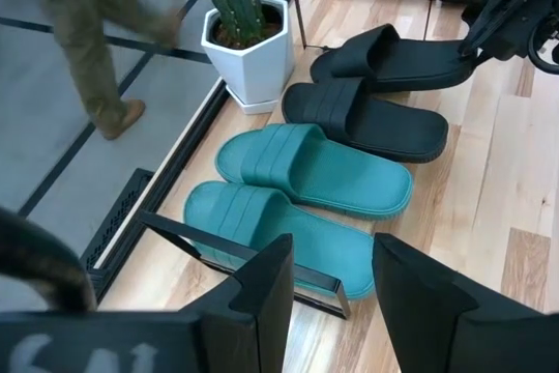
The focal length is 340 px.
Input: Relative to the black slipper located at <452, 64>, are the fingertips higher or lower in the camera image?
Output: The fingertips are lower in the camera image.
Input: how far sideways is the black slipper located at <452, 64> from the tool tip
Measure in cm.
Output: Approximately 17.0cm right.
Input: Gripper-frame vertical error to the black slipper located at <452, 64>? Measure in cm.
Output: You'd move 6.0cm up.
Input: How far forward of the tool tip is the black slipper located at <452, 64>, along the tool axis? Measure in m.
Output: Approx. 0.339m.
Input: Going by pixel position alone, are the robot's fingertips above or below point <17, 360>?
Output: In the photo, the robot's fingertips are above point <17, 360>.
